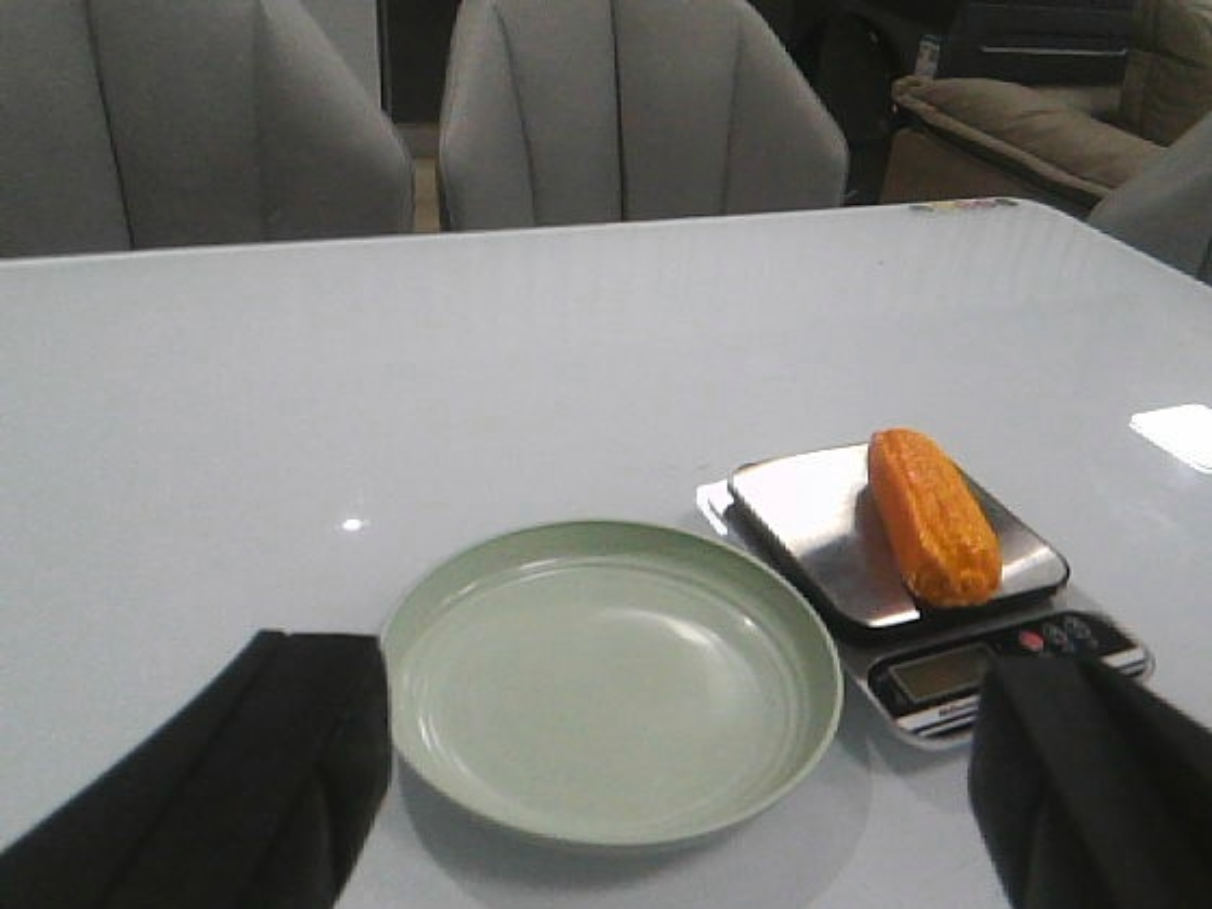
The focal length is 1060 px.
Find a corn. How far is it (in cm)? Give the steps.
Location: (944, 546)
Endpoints: (887, 532), (975, 501)
Span in the image = sqrt((975 - 887)^2 + (532 - 501)^2) = 93 px
Real span ≈ 4.4 cm
Distance = focal length * real span / span in the image = 1060 * 4.4 / 93 = 50.2 cm
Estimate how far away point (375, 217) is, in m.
1.061
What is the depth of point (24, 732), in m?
0.427
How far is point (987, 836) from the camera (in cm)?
10.4
